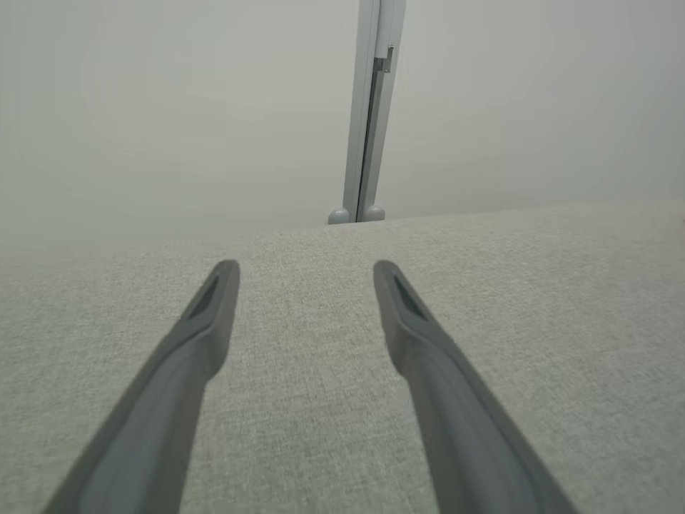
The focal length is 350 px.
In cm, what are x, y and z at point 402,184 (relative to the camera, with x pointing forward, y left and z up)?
(66.0, -11.3, 13.8)

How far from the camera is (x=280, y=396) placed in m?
0.17

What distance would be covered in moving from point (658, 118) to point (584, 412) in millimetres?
859

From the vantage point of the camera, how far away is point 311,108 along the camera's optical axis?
0.53 m

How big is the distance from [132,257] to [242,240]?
90mm

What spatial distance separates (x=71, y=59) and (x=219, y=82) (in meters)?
0.19

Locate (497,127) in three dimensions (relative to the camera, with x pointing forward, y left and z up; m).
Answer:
(0.645, -0.283, 0.238)

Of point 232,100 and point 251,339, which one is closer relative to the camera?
point 251,339

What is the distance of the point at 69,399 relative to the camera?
15.5 cm

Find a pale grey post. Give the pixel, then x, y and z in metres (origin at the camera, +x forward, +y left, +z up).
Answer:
(368, 129), at (0.596, -0.045, 0.221)

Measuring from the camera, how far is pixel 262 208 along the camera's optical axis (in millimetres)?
599

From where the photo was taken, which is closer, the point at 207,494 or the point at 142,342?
the point at 207,494

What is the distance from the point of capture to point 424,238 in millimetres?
316

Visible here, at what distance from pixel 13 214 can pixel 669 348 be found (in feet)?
2.50

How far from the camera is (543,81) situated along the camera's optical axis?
0.62 meters

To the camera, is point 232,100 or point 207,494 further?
point 232,100

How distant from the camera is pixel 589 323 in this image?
0.22 m

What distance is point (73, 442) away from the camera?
13.9cm
